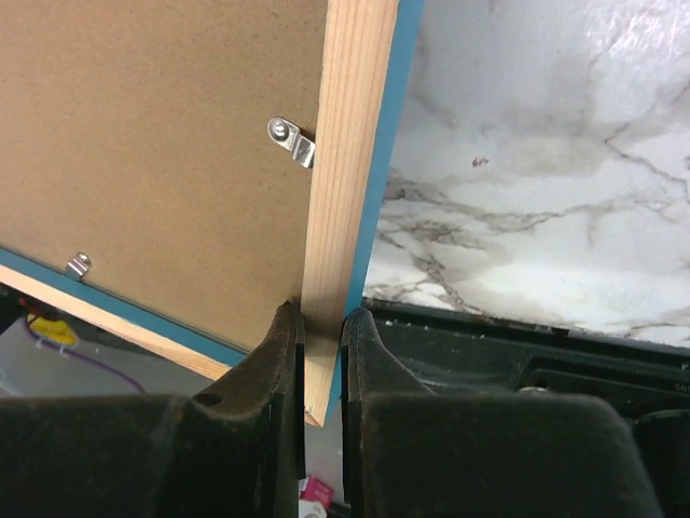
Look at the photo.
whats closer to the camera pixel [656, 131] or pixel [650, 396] Pixel [656, 131]
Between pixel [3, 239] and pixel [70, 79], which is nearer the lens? Pixel [70, 79]
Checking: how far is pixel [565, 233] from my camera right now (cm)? 20.6 centimetres
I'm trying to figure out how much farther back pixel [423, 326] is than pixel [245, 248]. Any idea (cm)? 14.6 centimetres
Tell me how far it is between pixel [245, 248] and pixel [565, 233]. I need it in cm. 15.4 centimetres
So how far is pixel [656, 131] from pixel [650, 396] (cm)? 18.0 centimetres
